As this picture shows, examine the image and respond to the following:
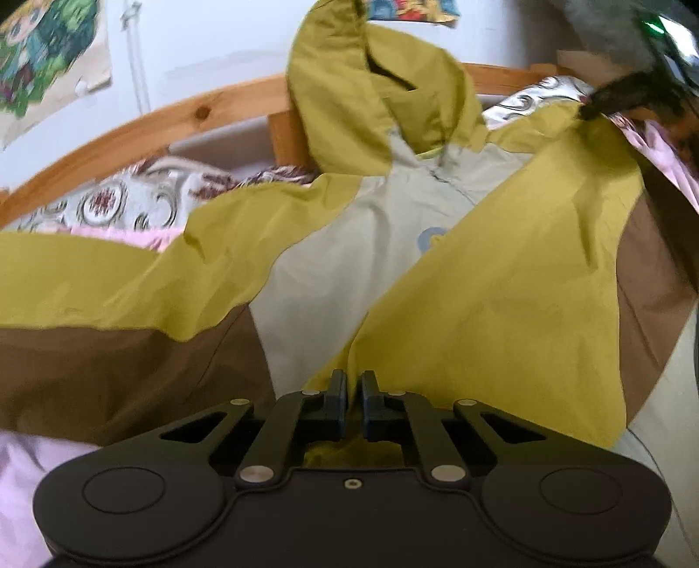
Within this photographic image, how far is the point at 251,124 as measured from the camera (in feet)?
1.25

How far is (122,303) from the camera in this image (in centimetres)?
20.0

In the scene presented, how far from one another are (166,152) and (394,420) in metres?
0.44

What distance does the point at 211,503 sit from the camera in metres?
0.05

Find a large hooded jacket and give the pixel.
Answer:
(481, 280)

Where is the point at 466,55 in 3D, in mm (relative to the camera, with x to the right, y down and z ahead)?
(203, -448, 447)

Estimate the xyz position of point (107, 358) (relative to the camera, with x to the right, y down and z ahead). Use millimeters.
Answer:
(-142, 33, 147)

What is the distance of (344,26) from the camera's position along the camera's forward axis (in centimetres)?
29.1

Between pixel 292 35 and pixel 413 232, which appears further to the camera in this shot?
pixel 292 35

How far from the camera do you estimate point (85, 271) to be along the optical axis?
20.7 cm

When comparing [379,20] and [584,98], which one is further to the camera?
[379,20]

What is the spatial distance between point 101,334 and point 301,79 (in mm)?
344

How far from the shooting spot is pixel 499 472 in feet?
0.18

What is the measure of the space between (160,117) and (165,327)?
1.033ft

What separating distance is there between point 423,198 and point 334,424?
0.771 feet

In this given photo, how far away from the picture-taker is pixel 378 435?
3.86 inches

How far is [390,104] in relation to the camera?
0.31m
